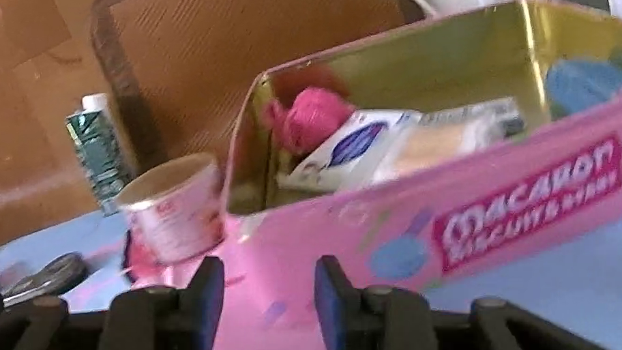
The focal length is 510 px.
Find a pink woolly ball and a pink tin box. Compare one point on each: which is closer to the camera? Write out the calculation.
Pink woolly ball: pixel (312, 112), depth ~ 42.7 cm
Pink tin box: pixel (517, 214), depth ~ 22.5 cm
Depths: 22.5 < 42.7
Closer to the camera: pink tin box
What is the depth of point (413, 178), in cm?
22.2
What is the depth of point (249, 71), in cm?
57.2
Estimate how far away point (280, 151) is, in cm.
44.3
